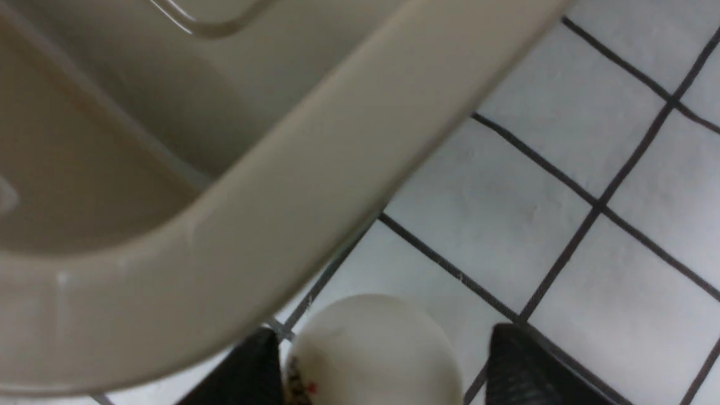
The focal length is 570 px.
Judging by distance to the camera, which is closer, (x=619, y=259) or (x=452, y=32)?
(x=452, y=32)

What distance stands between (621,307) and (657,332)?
11 mm

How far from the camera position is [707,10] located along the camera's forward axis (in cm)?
17.0

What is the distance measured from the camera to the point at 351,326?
0.384 feet

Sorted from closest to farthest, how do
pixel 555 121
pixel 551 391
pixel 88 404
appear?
pixel 551 391 → pixel 88 404 → pixel 555 121

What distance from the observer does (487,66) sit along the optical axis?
6.4 cm

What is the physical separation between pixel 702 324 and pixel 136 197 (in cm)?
15.3

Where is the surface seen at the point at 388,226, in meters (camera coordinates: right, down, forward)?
(0.007, 0.006, 0.150)

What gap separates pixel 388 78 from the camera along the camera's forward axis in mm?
63

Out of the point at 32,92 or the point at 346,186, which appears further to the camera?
the point at 32,92

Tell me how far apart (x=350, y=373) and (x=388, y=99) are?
6.5cm

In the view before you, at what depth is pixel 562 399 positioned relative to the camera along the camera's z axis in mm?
84

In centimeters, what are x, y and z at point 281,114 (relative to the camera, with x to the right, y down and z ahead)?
(-2.2, -2.4, 15.6)

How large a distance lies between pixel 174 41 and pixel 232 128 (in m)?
0.03

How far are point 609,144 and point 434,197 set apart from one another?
5.2 cm

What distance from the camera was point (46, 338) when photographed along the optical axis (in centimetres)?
5.7

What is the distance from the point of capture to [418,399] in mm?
112

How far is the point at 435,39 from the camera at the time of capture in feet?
0.21

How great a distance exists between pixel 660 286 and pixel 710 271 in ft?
0.05

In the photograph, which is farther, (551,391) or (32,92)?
(32,92)

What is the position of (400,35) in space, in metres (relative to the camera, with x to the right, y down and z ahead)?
(0.005, -0.019, 0.065)

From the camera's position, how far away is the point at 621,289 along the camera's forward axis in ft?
0.50

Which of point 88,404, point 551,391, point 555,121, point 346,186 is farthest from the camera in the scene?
point 555,121
